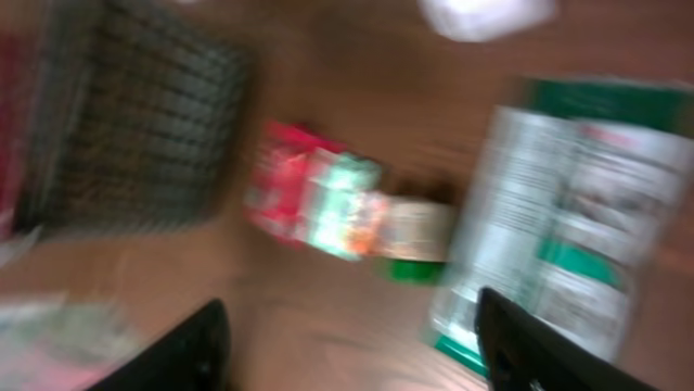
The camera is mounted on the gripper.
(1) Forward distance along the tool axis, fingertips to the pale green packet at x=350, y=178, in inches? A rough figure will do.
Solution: approx. 14 in
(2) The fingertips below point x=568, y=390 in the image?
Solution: no
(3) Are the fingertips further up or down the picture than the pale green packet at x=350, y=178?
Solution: down
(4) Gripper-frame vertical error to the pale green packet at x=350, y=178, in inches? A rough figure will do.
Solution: down 4 in
